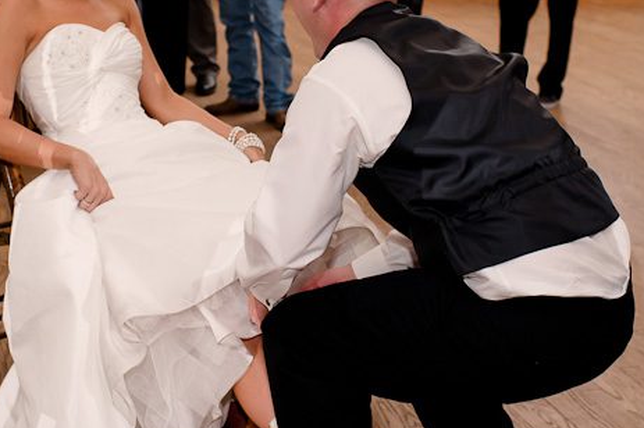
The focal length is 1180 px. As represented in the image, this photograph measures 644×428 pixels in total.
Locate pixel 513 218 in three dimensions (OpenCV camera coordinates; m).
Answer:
(0.27, 0.01, 1.71)

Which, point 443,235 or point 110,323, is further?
point 110,323

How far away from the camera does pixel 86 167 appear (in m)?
2.36

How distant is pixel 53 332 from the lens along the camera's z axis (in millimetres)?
2225

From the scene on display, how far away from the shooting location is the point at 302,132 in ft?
5.52

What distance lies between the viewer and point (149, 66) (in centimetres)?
287

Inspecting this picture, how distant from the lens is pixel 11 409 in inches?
90.9

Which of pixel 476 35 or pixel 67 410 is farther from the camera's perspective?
pixel 476 35

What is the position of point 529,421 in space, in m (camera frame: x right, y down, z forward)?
(0.46, 0.46, 2.71)

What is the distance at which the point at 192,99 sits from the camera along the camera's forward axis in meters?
5.50

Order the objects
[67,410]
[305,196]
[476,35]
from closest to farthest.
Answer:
1. [305,196]
2. [67,410]
3. [476,35]

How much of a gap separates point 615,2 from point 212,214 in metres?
7.91

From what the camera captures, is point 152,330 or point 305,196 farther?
point 152,330

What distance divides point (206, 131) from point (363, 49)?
3.33 ft

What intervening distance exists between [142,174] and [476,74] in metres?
0.94

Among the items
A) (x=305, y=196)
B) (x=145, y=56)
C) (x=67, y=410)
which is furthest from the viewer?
(x=145, y=56)

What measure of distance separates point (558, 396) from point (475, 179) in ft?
4.16

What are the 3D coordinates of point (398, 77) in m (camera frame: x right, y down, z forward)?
(0.11, -0.20, 1.69)

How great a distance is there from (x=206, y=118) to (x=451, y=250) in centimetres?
120

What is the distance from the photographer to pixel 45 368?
87.8 inches

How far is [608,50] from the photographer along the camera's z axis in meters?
7.35

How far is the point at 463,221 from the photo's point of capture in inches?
67.7

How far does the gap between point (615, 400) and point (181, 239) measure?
1181mm
